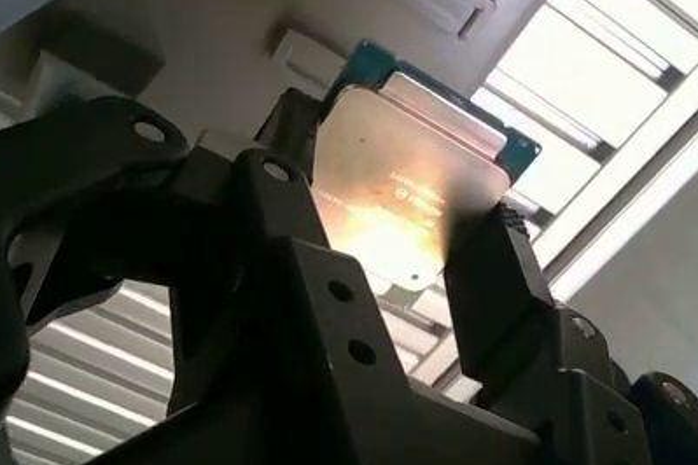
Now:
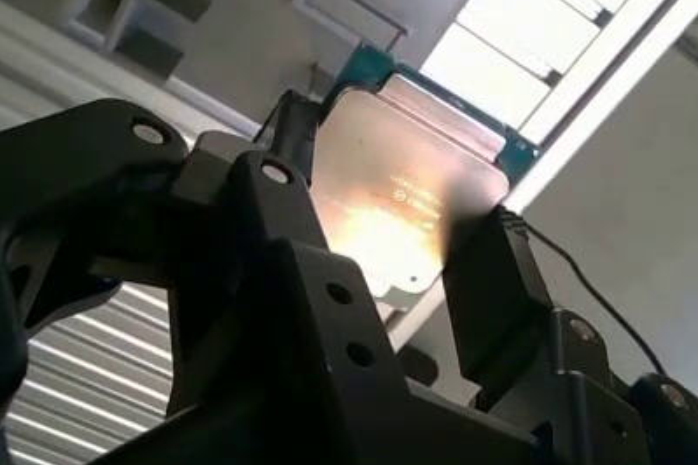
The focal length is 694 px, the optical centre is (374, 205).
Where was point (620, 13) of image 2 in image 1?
[693, 74]
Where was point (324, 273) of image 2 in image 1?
on the gripper
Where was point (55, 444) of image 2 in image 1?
out of view
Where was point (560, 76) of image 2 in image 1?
[613, 149]
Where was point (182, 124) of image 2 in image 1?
hidden
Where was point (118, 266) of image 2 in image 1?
on the gripper
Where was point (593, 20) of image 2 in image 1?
[659, 80]
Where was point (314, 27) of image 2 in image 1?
hidden
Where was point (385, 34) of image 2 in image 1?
hidden
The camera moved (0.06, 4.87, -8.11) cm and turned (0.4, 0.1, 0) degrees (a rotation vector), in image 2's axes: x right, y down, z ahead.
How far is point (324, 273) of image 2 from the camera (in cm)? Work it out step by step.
In image 1: it moves with the camera, so can't triangulate
Estimated depth: about 8.8 cm
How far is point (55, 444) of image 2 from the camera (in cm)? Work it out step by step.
In image 1: out of view, so can't triangulate
Estimated depth: about 53.0 cm
